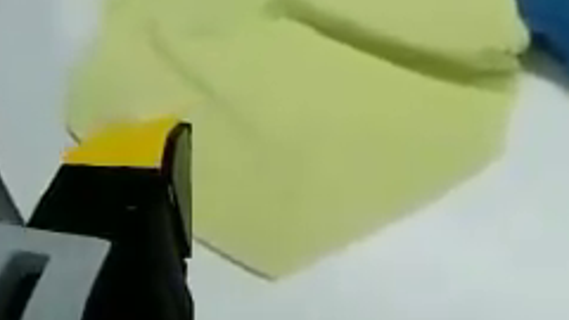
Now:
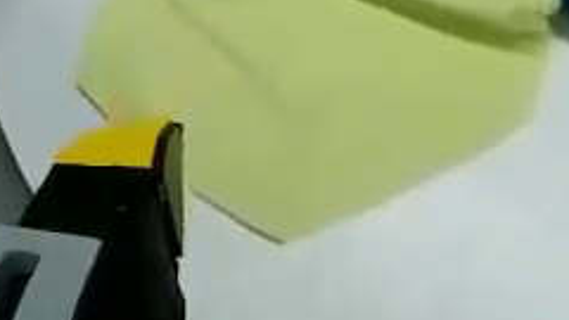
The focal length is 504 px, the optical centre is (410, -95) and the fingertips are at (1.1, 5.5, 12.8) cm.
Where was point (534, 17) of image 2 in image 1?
[504, 56]
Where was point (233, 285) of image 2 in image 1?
[229, 316]
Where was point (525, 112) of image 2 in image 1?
[494, 148]
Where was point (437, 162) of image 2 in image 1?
[413, 198]
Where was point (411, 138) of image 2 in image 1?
[388, 176]
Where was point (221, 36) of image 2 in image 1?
[204, 78]
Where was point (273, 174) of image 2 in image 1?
[260, 213]
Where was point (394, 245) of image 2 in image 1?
[380, 275]
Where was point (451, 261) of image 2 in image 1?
[432, 290]
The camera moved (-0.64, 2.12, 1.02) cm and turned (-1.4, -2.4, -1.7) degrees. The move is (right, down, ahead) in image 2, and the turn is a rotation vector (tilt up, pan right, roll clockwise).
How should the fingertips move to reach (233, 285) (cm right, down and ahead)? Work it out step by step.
Match in image 1: (229, 316)
Lens distortion: too large to triangulate
Depth: about 17.5 cm
Right of the camera: about -8.3 cm
Down from the camera: about 17.8 cm
Offset = (right, down, depth) - fingertips = (-8.3, 17.8, 17.5) - (1.1, 5.5, 12.8) = (-9.4, 12.3, 4.7) cm
Between the fingers? no
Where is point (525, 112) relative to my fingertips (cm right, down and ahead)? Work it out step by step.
Match in image 1: (494, 148)
Lens distortion: too large to triangulate
Depth: about 25.7 cm
Right of the camera: about 6.4 cm
Down from the camera: about 11.5 cm
Offset = (right, down, depth) - fingertips = (6.4, 11.5, 25.7) - (1.1, 5.5, 12.8) = (5.3, 6.0, 12.9) cm
Between the fingers? no
